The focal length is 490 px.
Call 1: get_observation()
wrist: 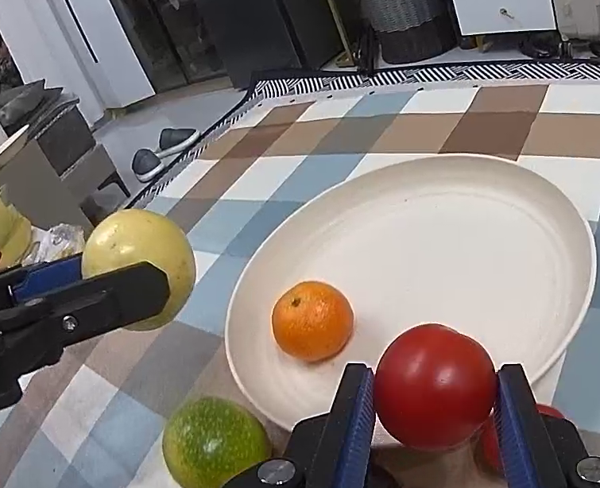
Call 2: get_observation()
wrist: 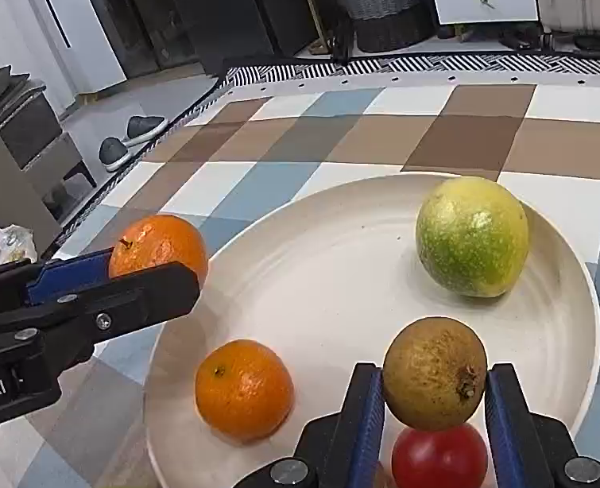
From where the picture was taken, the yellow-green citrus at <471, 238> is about 20.0 cm away.
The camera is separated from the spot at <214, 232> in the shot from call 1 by 45.4 cm.
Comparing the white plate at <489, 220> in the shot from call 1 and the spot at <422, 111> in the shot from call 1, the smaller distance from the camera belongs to the white plate at <489, 220> in the shot from call 1.
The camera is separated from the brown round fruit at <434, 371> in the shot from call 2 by 11.7 cm.
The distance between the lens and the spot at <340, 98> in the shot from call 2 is 47.0 cm.
